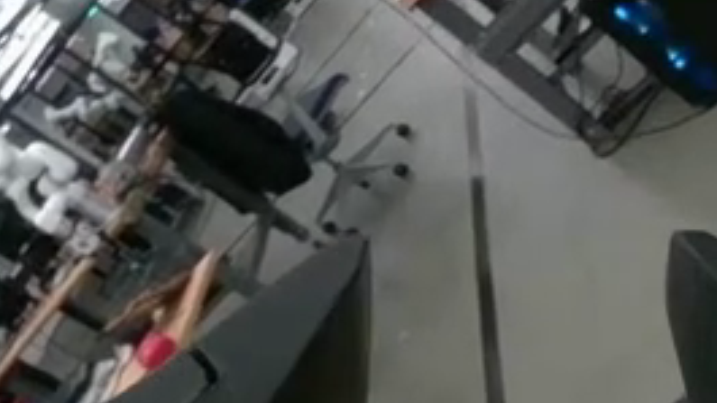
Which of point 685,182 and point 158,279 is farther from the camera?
point 158,279

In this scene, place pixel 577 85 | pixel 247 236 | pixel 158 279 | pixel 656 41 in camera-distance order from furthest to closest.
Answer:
pixel 247 236
pixel 158 279
pixel 577 85
pixel 656 41

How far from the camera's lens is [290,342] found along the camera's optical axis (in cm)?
7.7

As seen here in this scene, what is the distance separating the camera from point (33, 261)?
12.491 ft

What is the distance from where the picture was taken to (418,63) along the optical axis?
15.584 feet

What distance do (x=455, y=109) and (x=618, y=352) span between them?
197.2cm

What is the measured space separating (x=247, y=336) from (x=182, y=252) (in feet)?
11.604

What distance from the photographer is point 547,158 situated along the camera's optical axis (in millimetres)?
2962

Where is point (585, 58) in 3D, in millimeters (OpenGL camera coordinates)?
(732, 461, -2745)

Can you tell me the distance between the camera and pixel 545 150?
9.801 ft

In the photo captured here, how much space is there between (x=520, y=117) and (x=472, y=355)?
1.046 m

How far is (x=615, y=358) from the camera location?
211.4 cm

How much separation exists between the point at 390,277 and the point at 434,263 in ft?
0.937

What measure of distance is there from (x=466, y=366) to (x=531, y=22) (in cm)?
103.2

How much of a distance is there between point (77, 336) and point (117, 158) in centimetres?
77.5

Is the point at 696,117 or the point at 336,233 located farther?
the point at 336,233

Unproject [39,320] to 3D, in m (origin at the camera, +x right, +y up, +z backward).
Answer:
(-1.271, -0.466, -3.688)

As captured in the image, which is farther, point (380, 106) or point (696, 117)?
point (380, 106)

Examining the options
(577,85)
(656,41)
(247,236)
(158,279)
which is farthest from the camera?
(247,236)

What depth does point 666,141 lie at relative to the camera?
2420 millimetres

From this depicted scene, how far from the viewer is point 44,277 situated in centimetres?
384.6

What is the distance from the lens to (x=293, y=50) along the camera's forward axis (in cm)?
465.4

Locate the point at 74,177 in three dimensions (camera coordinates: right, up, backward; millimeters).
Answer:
(-1083, 102, -3466)
